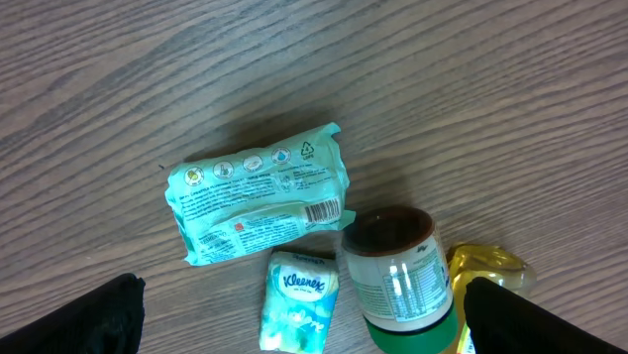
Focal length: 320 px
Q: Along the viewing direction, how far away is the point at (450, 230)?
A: 0.264 m
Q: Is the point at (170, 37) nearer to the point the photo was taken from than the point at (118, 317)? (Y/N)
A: N
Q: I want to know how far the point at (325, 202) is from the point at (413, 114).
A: 0.092 m
